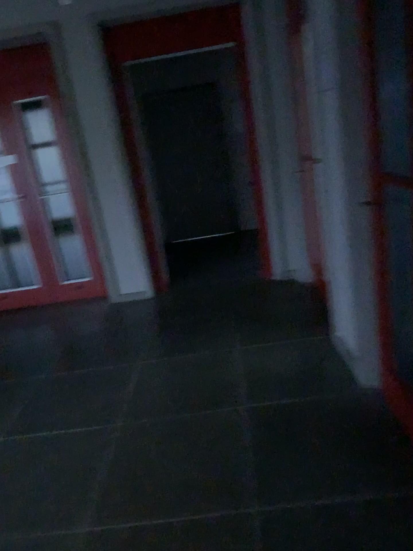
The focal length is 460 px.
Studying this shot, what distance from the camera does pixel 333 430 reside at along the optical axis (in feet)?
6.89

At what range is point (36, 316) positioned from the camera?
14.4ft

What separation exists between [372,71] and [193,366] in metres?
1.94

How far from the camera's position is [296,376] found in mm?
2598

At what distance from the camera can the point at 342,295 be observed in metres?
2.71

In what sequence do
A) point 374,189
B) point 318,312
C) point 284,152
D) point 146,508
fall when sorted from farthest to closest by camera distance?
1. point 284,152
2. point 318,312
3. point 374,189
4. point 146,508

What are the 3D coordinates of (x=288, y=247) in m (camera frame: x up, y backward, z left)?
(0.20, -4.19, -0.76)

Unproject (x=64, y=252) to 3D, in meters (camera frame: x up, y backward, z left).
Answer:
(0.18, -4.61, 1.42)

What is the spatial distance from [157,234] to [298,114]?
1.77m

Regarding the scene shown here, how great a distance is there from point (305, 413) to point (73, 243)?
3104 mm

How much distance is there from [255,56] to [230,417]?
298 cm

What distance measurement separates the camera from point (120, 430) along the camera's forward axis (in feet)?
7.78

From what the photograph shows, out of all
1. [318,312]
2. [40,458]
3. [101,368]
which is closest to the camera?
[40,458]

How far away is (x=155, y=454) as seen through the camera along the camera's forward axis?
2145 millimetres

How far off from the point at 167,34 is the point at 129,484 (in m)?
3.48

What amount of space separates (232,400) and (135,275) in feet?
7.05

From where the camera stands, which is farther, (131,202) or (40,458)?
(131,202)

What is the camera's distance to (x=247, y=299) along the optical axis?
3.92 metres

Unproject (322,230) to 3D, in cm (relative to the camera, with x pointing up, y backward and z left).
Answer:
(25, -298, -76)

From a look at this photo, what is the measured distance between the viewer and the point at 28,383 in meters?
3.07

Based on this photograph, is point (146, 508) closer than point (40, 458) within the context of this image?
Yes

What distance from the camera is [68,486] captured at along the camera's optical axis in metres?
2.04

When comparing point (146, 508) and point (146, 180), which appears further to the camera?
point (146, 180)
